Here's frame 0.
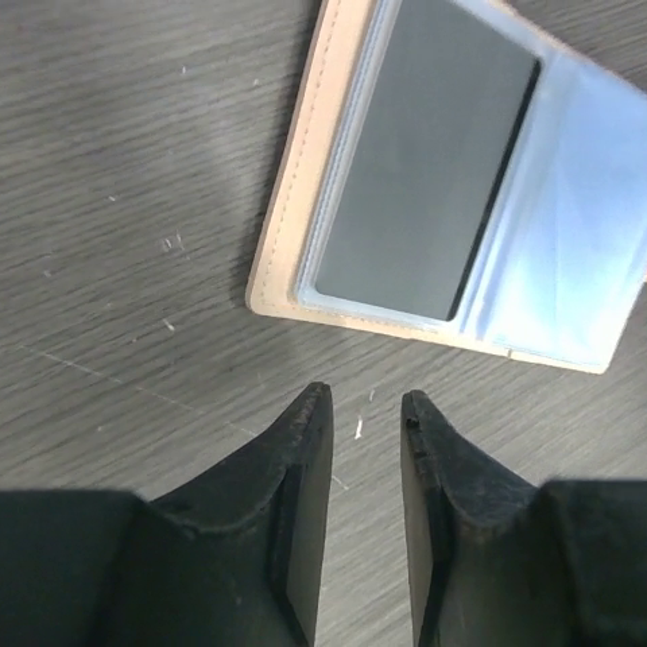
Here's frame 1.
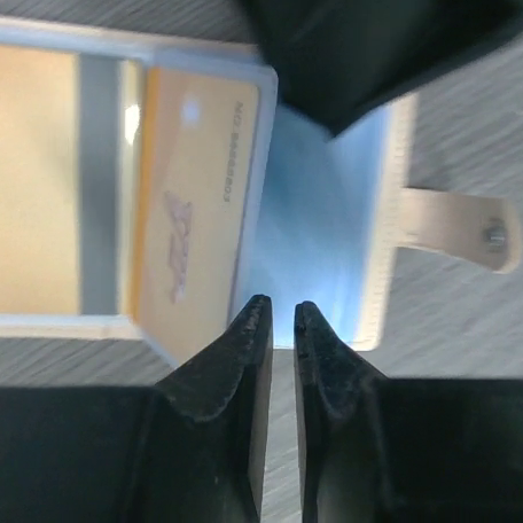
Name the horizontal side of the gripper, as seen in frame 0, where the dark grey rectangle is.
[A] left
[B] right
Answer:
[B]
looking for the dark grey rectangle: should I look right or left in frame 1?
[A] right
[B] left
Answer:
[B]
